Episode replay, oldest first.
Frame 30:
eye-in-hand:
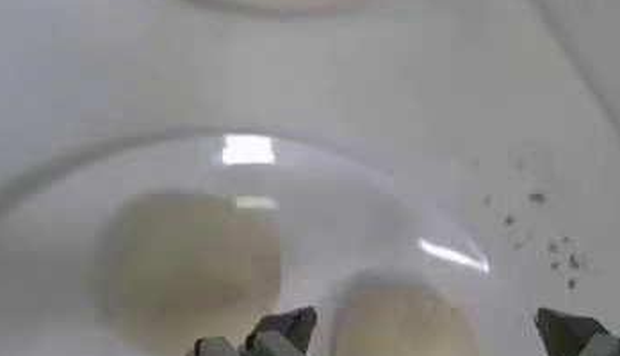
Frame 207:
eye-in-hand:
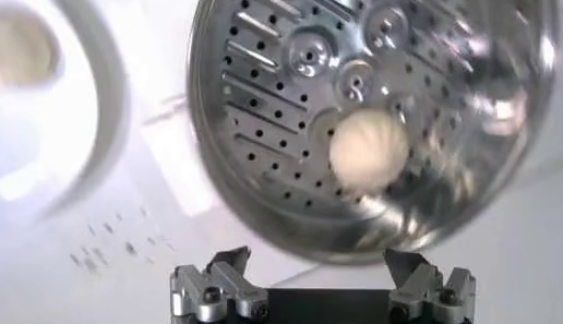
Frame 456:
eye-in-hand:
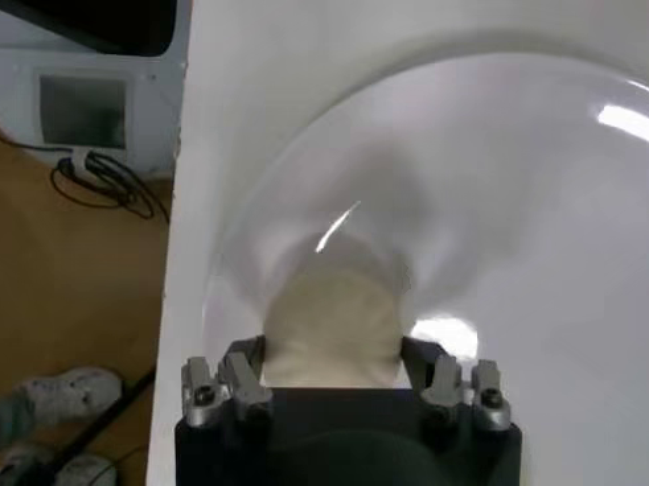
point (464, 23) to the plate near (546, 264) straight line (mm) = 145
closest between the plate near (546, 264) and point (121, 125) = plate near (546, 264)
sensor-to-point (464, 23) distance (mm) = 246
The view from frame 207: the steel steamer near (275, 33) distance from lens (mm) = 316
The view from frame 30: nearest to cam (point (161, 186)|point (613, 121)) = point (161, 186)
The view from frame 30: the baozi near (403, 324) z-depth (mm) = 322
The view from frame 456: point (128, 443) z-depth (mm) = 1058
